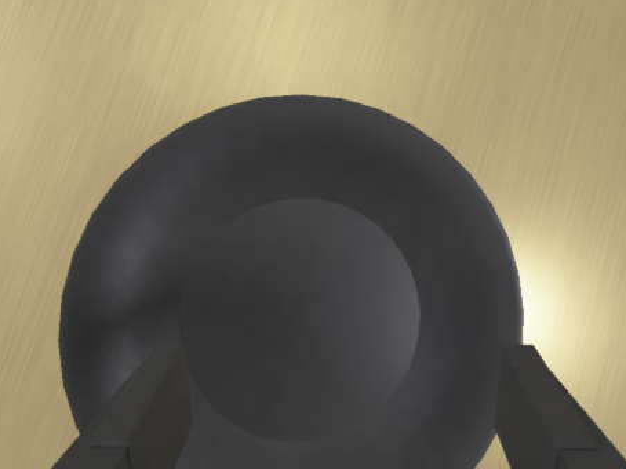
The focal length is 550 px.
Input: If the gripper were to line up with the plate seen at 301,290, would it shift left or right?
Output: The answer is left.
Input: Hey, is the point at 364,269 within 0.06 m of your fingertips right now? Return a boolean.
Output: False
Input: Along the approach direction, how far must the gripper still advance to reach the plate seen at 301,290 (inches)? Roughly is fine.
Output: That'd be 4 in.
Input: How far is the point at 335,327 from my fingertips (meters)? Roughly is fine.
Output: approx 0.09 m
